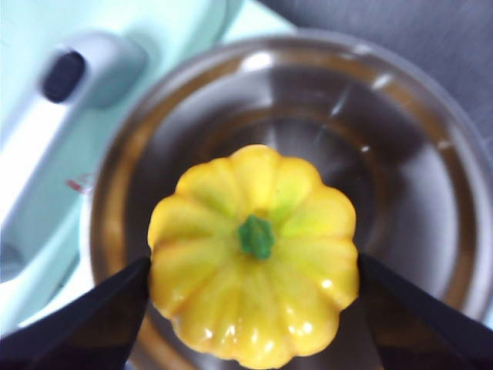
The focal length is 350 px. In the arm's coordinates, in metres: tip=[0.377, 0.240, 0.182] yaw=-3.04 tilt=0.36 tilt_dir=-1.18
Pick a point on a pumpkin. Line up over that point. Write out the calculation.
Pumpkin: at (254, 258)
Going straight down, the gripper lands at: (255, 267)
Gap right in the picture ~ 0.002 m
Gap up in the picture ~ 0.008 m
Picture right, in the arm's axes = (cos(yaw), sin(yaw)) = (cos(-3.04), sin(-3.04)) = (-0.995, -0.101)
Picture up, in the arm's axes = (-sin(yaw), cos(yaw)) = (0.101, -0.995)
Move = gap right * picture right + gap up * picture up = 0.002 * (-0.995, -0.101) + 0.008 * (0.101, -0.995) = (-0.001, -0.008) m
Goal = tip + move = (0.377, 0.240) + (-0.001, -0.008) = (0.376, 0.232) m
Distance to move = sqrt((-0.001)**2 + (-0.008)**2) = 0.008 m
Already lined up (within 0.02 m)? 0.008 < 0.02, so yes
